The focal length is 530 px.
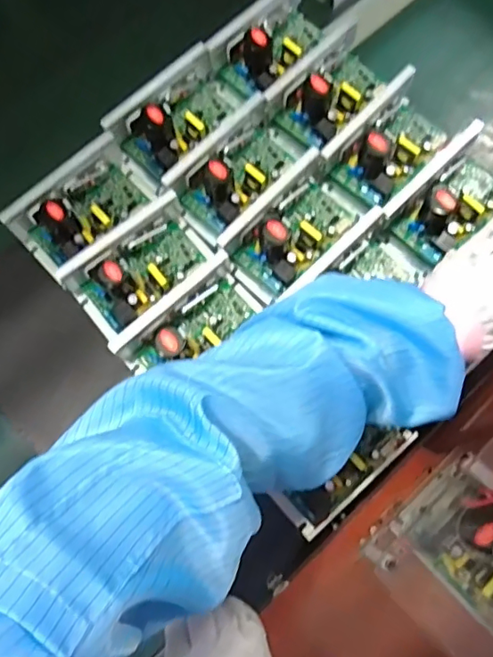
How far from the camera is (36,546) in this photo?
0.200 m

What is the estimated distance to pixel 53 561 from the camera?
19.8 centimetres

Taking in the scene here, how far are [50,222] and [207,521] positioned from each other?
36.1cm

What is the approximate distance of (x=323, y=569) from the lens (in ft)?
1.331

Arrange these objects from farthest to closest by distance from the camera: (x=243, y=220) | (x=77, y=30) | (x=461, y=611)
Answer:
(x=77, y=30) > (x=243, y=220) > (x=461, y=611)

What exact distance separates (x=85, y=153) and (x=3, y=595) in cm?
41.8

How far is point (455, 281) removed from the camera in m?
0.406

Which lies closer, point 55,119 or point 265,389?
point 265,389

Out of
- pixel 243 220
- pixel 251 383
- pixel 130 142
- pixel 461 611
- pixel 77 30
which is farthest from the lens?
pixel 77 30

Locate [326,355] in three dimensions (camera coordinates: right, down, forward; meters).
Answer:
(0.048, 0.016, 0.316)

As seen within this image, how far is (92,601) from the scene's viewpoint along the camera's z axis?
0.195 meters

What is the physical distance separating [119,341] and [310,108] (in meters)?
0.294

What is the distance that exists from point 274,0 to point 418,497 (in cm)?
49.8

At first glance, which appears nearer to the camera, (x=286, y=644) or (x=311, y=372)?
(x=311, y=372)

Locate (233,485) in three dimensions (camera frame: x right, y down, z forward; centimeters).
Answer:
(-0.6, 7.7, 25.6)

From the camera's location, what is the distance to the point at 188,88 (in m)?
0.552

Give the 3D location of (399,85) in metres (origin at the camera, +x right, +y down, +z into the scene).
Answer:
(0.149, -0.234, 0.523)

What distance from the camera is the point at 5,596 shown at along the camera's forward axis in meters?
0.182

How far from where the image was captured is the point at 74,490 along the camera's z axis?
235 millimetres

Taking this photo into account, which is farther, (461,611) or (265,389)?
(461,611)

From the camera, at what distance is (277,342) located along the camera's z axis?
0.324 m

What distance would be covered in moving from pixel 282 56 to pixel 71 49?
45.8 centimetres
